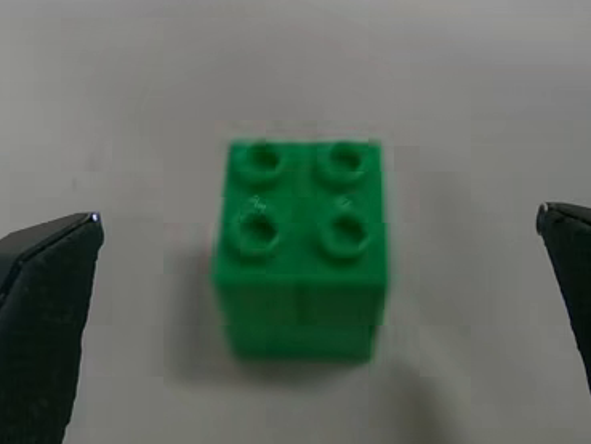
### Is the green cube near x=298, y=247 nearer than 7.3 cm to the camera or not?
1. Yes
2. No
2

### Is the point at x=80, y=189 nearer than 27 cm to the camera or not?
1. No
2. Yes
2

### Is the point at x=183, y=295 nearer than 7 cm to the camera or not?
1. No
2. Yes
1

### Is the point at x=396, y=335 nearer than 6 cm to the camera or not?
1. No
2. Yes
1

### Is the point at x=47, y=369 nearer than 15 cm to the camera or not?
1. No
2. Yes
2

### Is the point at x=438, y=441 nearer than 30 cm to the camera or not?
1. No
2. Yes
2

